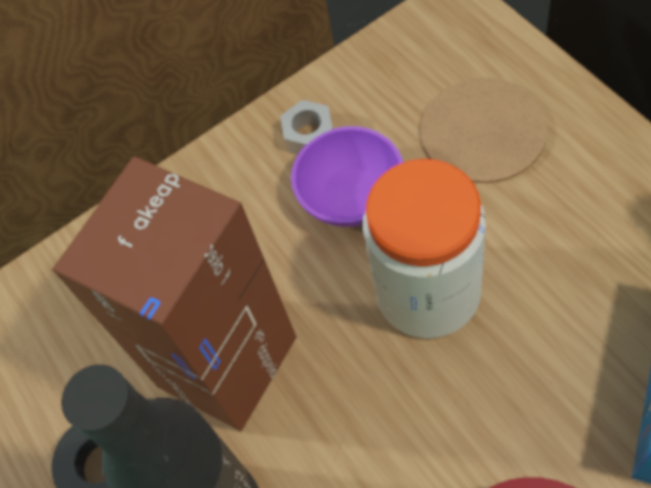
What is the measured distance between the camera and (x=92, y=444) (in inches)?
24.06

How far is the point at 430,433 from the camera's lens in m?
0.594

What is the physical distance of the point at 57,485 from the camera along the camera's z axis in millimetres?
590

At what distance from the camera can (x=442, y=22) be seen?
75.6 centimetres

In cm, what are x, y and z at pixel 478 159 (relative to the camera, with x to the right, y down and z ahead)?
(11.7, -6.5, 68.4)

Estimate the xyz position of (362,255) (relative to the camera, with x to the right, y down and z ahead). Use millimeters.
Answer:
(28, 9, 663)

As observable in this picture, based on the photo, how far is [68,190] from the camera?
110.0 cm

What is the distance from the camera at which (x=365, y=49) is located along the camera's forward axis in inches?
29.67

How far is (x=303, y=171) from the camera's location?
2.230 ft

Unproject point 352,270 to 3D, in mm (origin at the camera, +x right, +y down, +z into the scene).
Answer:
(20, 20, 658)

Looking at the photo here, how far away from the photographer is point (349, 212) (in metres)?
0.677

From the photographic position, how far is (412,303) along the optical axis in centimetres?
57.1
